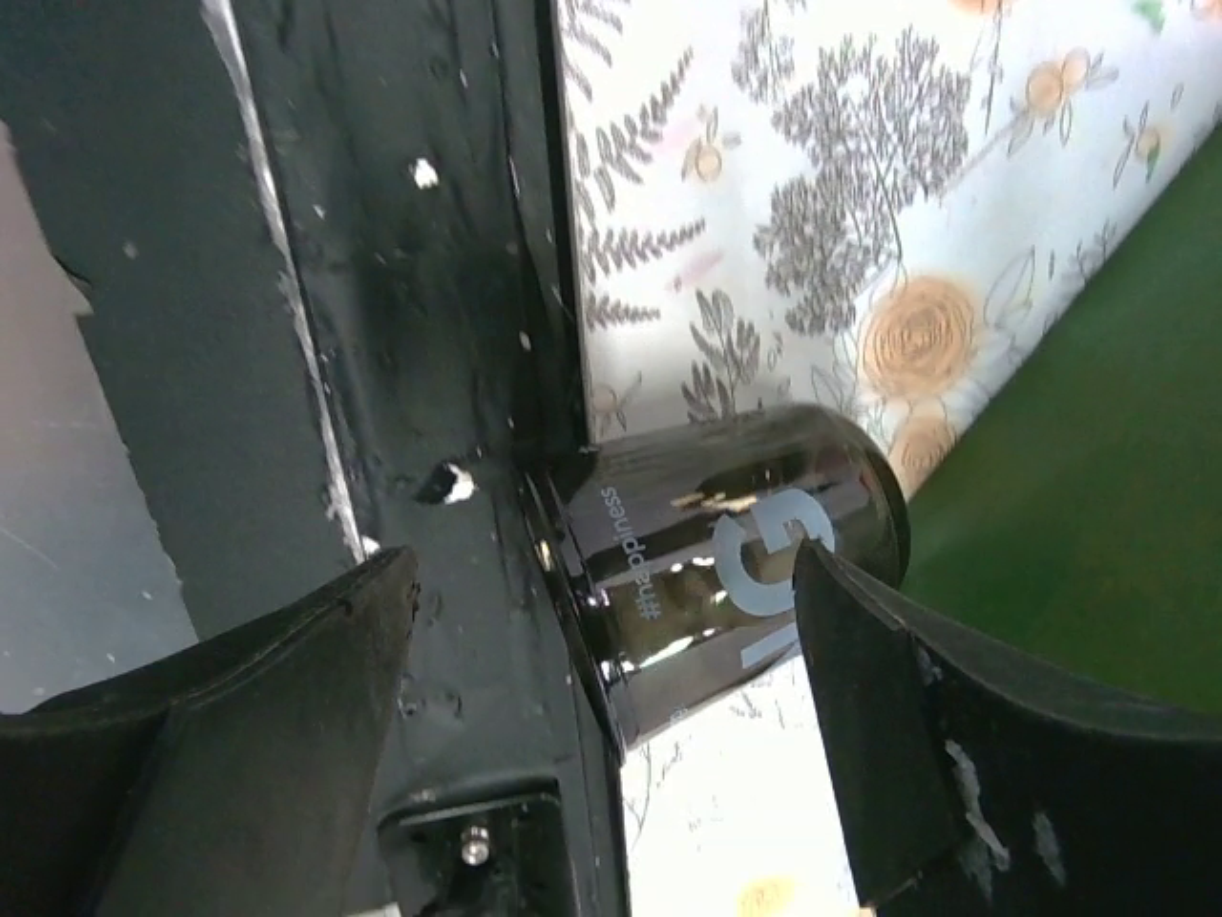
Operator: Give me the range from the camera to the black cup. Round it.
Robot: ~0.17 metres
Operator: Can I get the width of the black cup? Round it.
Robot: ~0.06 metres
